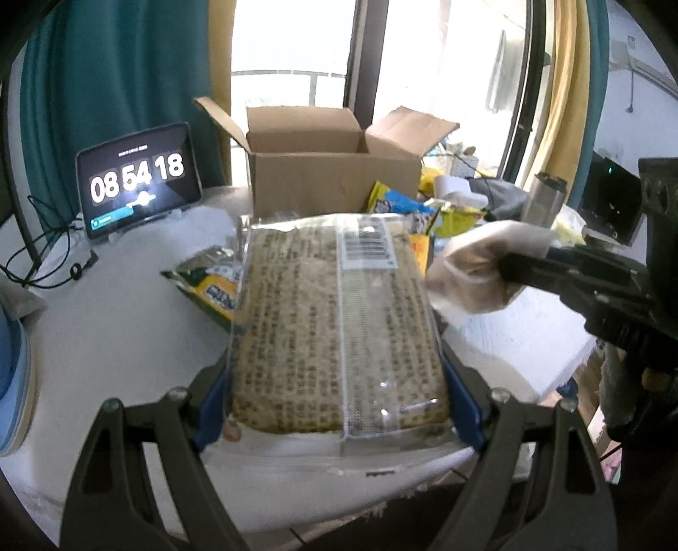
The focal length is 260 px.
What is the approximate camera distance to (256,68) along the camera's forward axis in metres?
1.388

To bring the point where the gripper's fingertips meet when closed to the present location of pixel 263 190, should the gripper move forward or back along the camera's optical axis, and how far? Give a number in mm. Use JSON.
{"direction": "forward", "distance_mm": 186}

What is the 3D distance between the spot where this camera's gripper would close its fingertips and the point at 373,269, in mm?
45

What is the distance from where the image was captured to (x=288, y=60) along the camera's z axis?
4.701 feet

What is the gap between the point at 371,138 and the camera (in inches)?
20.27

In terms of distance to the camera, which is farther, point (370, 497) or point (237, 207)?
point (237, 207)

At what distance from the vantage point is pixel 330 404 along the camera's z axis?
0.077 metres

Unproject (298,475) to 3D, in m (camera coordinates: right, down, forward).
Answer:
(-0.028, 0.149, 0.148)

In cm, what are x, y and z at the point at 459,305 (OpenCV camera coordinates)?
(8.1, 2.0, 15.7)

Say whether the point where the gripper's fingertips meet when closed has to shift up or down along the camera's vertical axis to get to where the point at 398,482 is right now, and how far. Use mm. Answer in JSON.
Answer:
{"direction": "down", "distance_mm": 124}

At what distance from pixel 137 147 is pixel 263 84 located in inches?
65.93

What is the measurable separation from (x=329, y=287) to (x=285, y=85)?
6.876ft

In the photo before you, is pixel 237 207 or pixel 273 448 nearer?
pixel 273 448

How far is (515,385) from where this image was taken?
218mm

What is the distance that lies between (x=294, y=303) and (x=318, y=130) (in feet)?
1.724

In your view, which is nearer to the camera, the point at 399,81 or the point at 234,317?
the point at 234,317

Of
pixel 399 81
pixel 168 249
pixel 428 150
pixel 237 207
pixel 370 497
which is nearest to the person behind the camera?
pixel 370 497

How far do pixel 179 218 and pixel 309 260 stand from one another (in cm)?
41.2

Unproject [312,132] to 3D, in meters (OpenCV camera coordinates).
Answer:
(-0.053, -0.312, 0.507)

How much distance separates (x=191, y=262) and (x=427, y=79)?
2.507m

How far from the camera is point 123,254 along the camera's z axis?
307 millimetres

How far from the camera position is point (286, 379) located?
8.1 centimetres

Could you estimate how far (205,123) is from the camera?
1.326ft

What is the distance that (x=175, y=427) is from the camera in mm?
54

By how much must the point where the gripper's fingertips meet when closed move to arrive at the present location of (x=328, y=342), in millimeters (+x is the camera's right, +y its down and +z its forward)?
(-3, -11, -40)

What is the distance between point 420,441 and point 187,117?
0.574 m

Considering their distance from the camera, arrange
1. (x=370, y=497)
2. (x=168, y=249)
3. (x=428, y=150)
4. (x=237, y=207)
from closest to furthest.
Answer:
1. (x=370, y=497)
2. (x=168, y=249)
3. (x=428, y=150)
4. (x=237, y=207)
